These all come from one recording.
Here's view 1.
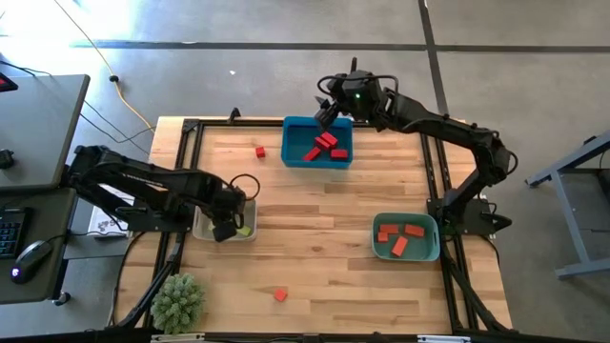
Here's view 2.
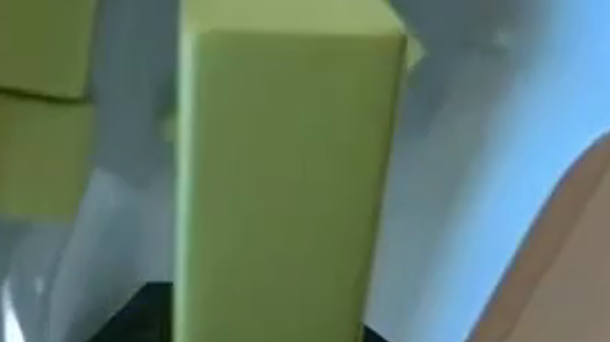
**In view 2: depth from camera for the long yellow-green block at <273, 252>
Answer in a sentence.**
The depth is 5.9 cm.

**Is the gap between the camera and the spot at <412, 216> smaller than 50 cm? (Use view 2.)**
yes

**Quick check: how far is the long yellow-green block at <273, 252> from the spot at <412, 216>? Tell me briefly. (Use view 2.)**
Around 15.5 cm.

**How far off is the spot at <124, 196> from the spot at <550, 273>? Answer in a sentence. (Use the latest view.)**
They're about 12.6 cm apart.

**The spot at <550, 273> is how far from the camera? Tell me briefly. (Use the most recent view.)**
Roughly 22.9 cm.

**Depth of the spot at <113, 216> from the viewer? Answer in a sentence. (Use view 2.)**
The spot at <113, 216> sits about 19.1 cm away.

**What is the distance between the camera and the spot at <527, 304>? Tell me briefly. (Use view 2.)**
Looks like 23.0 cm.

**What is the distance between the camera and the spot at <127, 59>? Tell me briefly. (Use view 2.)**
18.3 cm or so.

